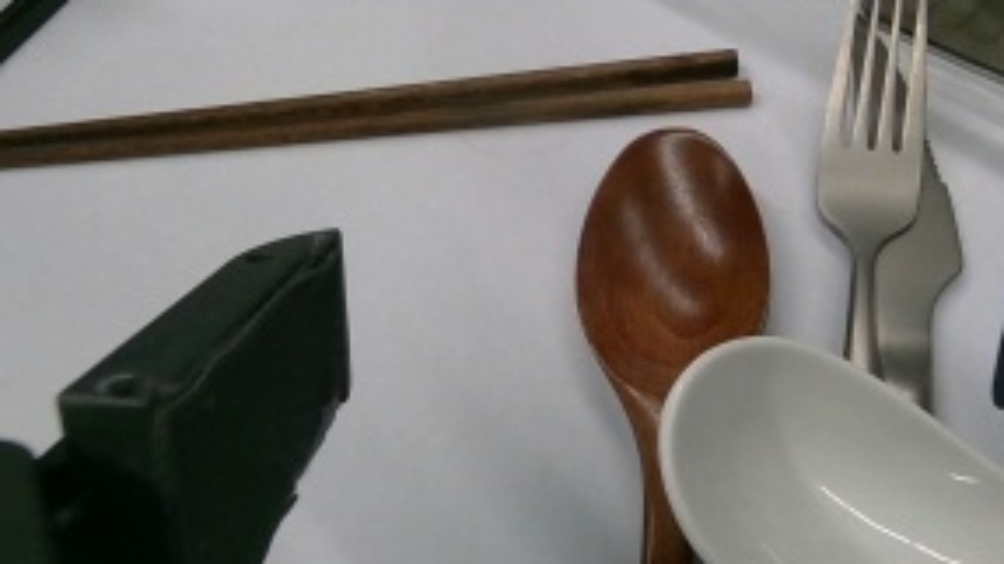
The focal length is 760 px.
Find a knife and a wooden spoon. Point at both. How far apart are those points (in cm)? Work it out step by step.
Knife: at (921, 260), depth ≈ 16.5 cm
Wooden spoon: at (673, 253), depth ≈ 16.0 cm
Gap across the image ≈ 5.5 cm
Depth gap = 16.5 − 16.0 = 0.5 cm
Straight-line distance = √(gap across the image² + depth gap²) = √(5.5² + 0.5²) = 5.5 cm
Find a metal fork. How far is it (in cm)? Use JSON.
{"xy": [869, 148], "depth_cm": 18.8}
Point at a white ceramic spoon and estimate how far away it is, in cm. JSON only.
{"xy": [855, 520], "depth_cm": 12.2}
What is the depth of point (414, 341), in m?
0.17
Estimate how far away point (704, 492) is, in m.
0.11
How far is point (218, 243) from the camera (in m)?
0.19
